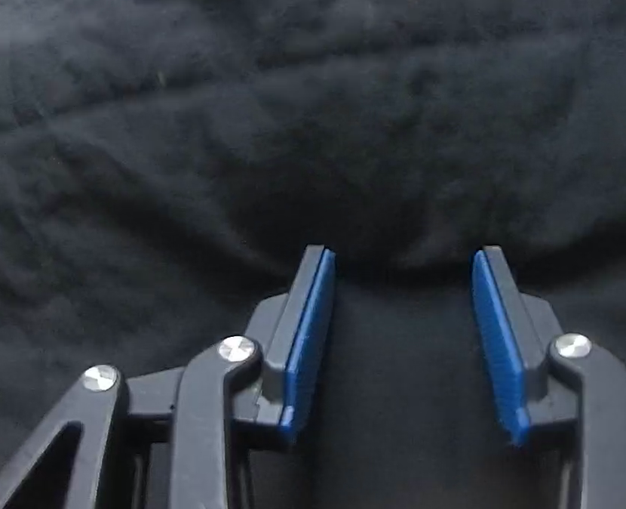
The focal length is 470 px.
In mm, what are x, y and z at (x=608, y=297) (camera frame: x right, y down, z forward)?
(77, 15, 107)

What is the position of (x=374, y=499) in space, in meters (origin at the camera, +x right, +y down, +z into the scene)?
(0.011, 0.058, 0.099)

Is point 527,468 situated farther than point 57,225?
No

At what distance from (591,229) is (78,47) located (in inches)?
6.98

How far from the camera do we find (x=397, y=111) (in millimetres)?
124

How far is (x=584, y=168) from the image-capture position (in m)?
0.12

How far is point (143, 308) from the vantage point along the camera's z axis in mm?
128

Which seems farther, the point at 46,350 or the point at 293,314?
the point at 46,350

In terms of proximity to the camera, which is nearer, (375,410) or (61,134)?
(375,410)

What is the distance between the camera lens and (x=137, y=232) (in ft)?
0.43

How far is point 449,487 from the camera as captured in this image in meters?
0.10

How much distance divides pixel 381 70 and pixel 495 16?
0.04 m

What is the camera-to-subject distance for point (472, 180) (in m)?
0.12

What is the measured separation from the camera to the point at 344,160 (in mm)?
124

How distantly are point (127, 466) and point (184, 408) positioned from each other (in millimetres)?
17

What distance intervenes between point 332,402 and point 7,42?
17.9 centimetres

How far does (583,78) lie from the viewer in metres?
0.12

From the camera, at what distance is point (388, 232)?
0.399 feet

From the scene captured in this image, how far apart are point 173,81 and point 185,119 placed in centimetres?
1.5

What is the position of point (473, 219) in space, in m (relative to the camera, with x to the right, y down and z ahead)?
(0.043, -0.009, 0.120)
